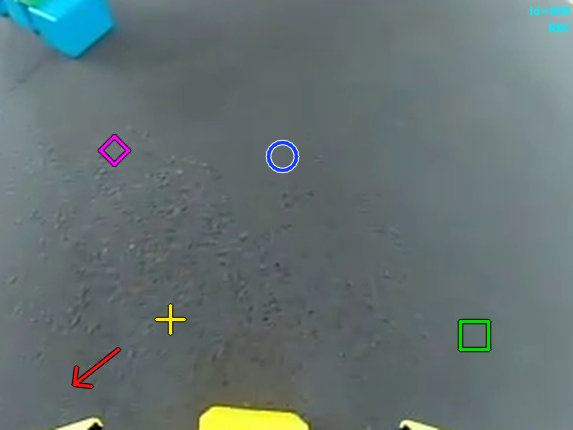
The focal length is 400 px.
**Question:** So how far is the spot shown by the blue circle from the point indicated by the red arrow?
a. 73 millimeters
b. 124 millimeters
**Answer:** b.

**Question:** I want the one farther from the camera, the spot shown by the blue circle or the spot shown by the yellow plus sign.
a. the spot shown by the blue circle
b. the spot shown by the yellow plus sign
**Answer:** a.

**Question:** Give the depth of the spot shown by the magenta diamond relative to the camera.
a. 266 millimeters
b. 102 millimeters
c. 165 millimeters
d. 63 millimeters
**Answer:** c.

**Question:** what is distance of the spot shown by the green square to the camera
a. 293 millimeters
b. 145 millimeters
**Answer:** b.

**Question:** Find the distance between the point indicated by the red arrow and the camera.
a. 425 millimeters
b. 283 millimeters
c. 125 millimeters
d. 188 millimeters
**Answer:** c.

